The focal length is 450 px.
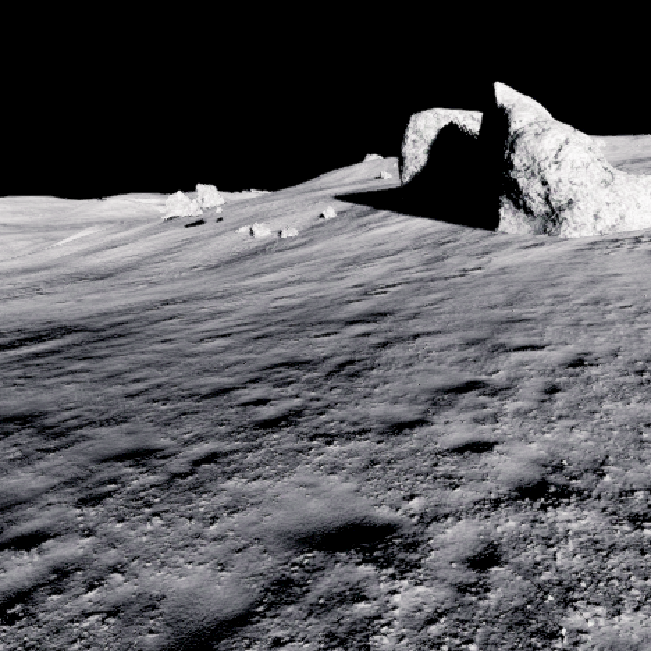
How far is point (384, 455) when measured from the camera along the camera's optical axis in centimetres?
640

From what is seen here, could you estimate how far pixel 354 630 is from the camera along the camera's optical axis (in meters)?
3.91

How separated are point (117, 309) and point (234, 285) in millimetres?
6265

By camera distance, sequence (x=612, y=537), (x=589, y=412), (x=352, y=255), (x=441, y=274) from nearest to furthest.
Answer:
(x=612, y=537)
(x=589, y=412)
(x=441, y=274)
(x=352, y=255)

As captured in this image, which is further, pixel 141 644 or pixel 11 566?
pixel 11 566

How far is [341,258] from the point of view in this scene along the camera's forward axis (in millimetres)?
24816

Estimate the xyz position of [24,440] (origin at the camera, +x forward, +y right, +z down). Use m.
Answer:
(8.46, -5.71, 2.15)

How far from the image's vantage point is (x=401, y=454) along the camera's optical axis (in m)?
6.38

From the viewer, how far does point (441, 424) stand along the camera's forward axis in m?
7.03

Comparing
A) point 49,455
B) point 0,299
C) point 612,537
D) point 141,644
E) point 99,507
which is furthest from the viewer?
point 0,299

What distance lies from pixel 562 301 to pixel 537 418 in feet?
21.8

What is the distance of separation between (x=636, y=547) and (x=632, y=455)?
173 centimetres

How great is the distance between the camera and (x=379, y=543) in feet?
15.8

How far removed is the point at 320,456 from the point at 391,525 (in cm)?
173

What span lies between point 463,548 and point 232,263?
29866 millimetres

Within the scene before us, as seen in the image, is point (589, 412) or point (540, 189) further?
point (540, 189)

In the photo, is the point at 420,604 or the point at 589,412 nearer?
the point at 420,604

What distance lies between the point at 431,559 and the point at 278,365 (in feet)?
21.6

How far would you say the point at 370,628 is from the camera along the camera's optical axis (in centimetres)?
392

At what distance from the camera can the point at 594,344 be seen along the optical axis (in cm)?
942

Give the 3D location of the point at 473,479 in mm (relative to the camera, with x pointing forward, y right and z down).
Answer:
(5692, 1833, 1890)

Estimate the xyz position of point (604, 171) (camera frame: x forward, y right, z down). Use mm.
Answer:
(19284, 12153, -6751)

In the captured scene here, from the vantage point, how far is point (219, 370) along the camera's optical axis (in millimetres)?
10913
